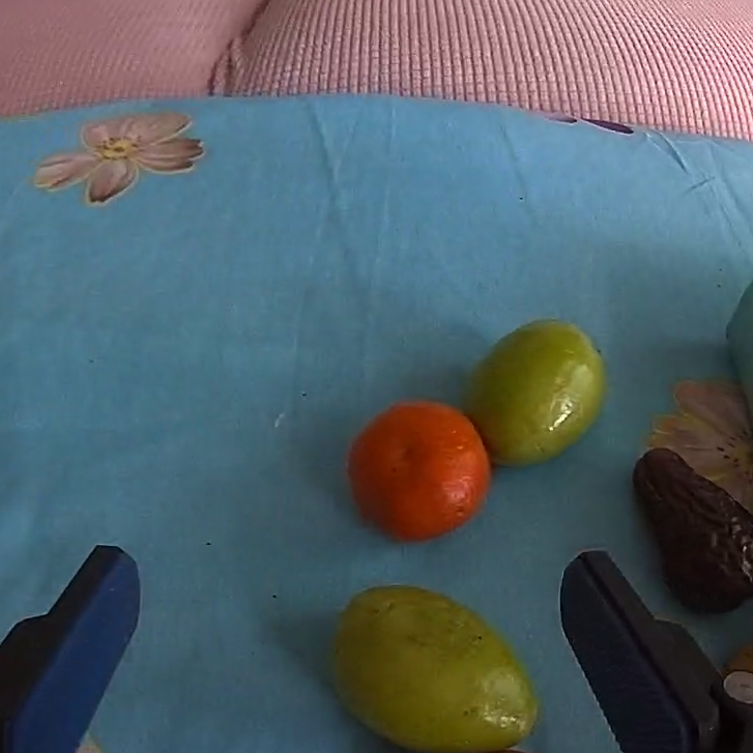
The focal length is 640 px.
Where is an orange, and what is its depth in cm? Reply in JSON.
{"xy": [416, 465], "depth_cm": 16.5}
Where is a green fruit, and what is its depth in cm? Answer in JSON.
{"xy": [423, 671], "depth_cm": 12.9}
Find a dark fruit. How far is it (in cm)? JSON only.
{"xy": [716, 549], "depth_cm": 14.7}
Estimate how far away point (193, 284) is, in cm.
24.0
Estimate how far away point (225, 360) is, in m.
0.218
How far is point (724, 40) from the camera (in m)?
0.386
